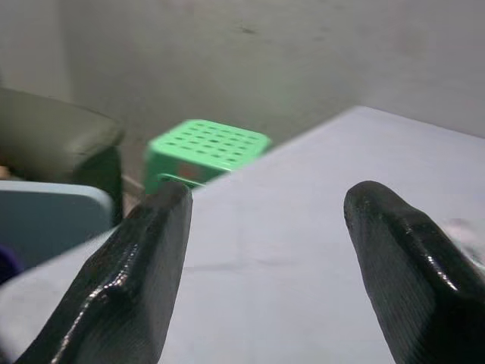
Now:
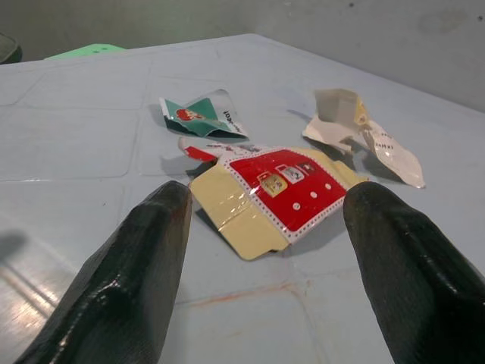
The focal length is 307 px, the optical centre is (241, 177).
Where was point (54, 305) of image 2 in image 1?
out of view
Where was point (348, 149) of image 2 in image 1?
out of view
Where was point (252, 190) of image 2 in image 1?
out of view
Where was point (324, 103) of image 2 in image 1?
out of view
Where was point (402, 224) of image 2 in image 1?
on the gripper
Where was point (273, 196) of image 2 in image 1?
out of view
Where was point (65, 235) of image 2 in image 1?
out of view
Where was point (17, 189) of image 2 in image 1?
out of view
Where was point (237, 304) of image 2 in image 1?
out of view
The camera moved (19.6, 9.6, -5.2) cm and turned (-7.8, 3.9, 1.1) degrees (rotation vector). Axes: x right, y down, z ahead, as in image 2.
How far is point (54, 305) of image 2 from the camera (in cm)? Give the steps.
In image 1: out of view, so can't triangulate
Depth ~ 14.6 cm
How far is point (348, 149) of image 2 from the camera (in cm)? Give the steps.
In image 1: out of view, so can't triangulate
Depth ~ 33.4 cm
